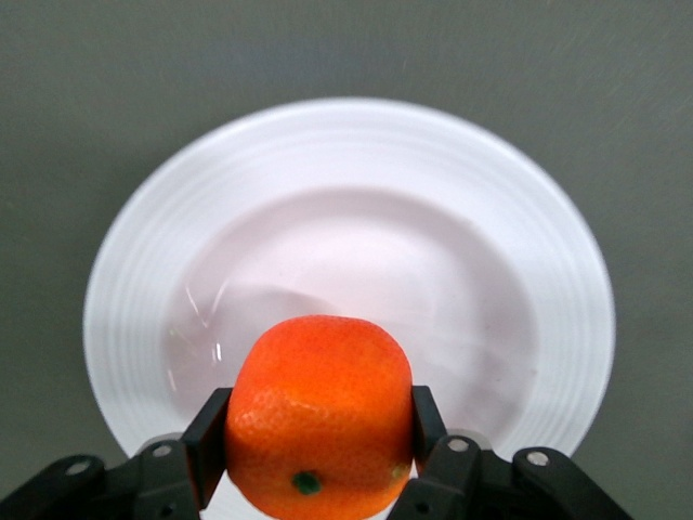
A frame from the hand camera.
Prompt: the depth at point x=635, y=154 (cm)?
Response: 18.0

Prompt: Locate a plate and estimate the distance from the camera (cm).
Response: x=356, y=206, 16.9 centimeters

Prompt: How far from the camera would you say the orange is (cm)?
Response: 12.5

